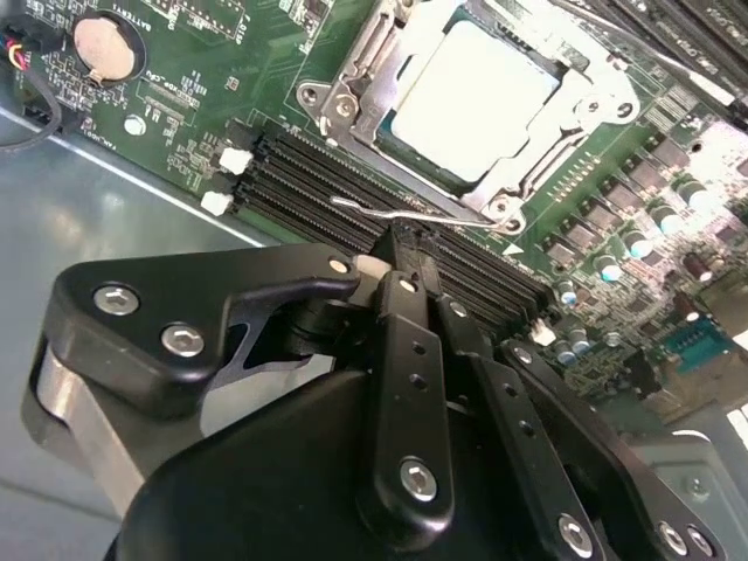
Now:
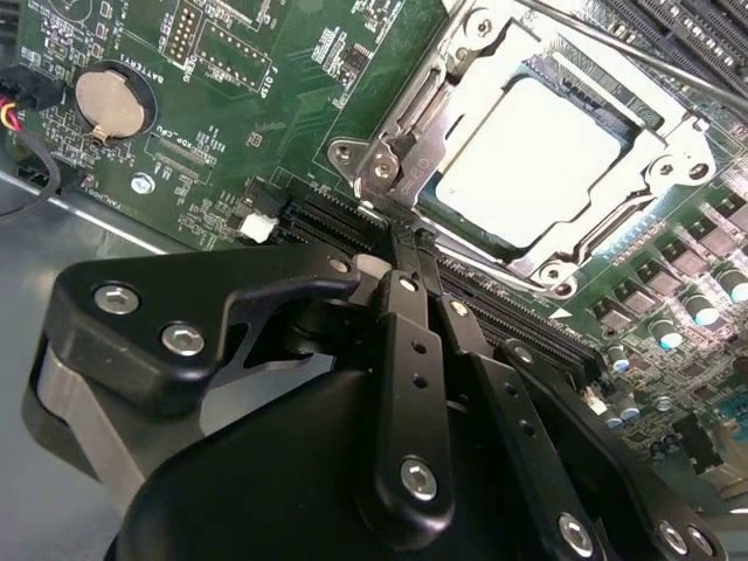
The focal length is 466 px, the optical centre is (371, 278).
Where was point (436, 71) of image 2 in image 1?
[385, 16]
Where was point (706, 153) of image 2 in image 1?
[629, 93]
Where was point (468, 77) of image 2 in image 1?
[412, 21]
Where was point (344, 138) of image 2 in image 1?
[310, 81]
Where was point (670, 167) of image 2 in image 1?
[596, 105]
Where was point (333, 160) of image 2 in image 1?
[302, 102]
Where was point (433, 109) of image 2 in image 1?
[384, 51]
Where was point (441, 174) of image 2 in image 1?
[394, 112]
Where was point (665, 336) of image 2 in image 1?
[605, 268]
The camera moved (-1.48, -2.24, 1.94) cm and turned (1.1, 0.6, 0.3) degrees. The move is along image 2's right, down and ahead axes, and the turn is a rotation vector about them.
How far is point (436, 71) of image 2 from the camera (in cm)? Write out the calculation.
Same point in image 1: (385, 16)
Lens distortion: small
Corrected for the turn = (385, 16) rotated by (-1.1, -0.6, -0.3) degrees = (379, 28)
Disparity in x = 379 - 436 = -57 px
Pixels from centre = 379 - 371 = 8 px
Depth = (focal length × move right - pixels from centre × move ahead) / disparity = (466 × (-1.48) - 8 × 1.94) / (-57) = (-689.68 - 15.52) / (-57) = -705.2 / (-57) = 12.4 cm
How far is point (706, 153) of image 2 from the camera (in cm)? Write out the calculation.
Same point in image 1: (629, 93)
Lens distortion: small
Corrected for the turn = (629, 93) rotated by (-1.1, -0.6, -0.3) degrees = (620, 103)
Disparity in x = 620 - 706 = -86 px
Pixels from centre = 620 - 371 = 249 px
Depth = (focal length × move right - pixels from centre × move ahead) / disparity = (466 × (-1.48) - 249 × 1.94) / (-86) = (-689.68 - 483.06) / (-86) = -1172.74 / (-86) = 13.6 cm
